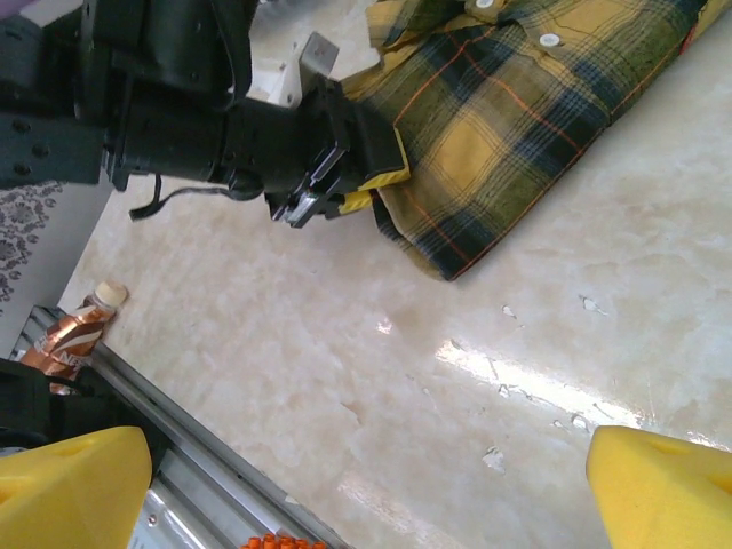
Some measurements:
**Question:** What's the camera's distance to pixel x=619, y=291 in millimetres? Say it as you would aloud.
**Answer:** Two hundred seventy-six millimetres.

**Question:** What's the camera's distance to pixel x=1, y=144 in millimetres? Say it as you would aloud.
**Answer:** One hundred ninety-four millimetres.

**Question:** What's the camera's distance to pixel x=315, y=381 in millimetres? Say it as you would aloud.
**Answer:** Three hundred seventy-four millimetres.

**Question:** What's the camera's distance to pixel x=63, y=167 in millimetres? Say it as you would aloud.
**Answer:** Two hundred twelve millimetres.

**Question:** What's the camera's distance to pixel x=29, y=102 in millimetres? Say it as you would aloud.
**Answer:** One hundred ninety-two millimetres.

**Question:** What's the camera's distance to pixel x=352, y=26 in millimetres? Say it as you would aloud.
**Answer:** Four hundred eighty-five millimetres.

